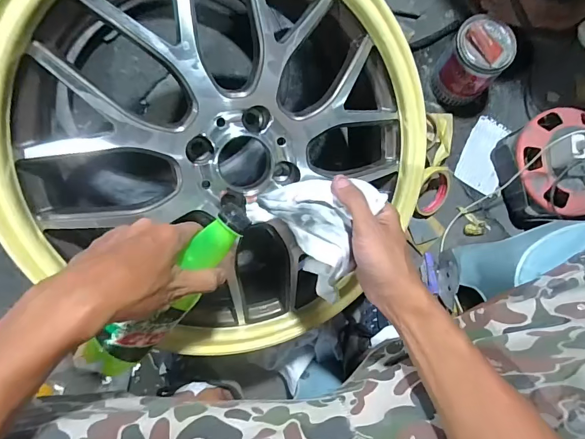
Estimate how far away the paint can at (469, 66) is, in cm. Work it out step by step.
Edges: (498, 22), (444, 105)
Physical size: about 18.4 cm
Size in pixels = sqrt((498 - 444)^2 + (105 - 22)^2) = 99 px
Focal length: about 370 px
Depth = focal length * physical size / size in pixels = 370 * 18.4 / 99 = 68.8 cm
